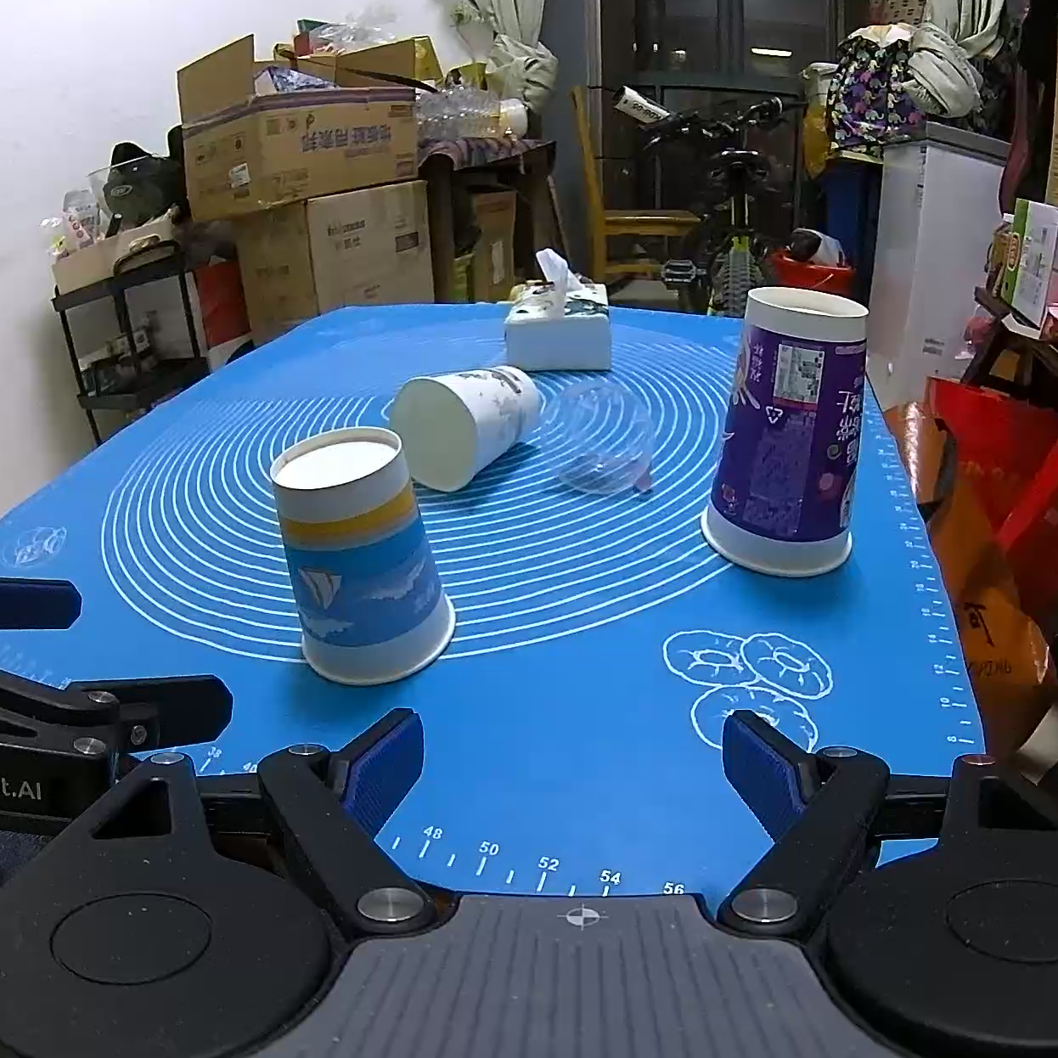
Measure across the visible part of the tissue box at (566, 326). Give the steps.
True span ~ 8.7 cm
Edges: (505, 328), (610, 325)
Span in the image = sqrt((610 - 505)**2 + (328 - 325)**2) = 105 px
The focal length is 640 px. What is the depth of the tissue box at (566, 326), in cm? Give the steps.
Depth = focal length * true span / span in the image = 640 * 8.7 / 105 = 53.0 cm
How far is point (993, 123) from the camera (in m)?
1.318
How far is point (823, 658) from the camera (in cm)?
24.7
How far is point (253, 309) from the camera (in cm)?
114.8
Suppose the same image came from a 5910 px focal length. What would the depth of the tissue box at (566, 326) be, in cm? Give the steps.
Depth = focal length * true span / span in the image = 5910 * 8.7 / 105 = 489.7 cm
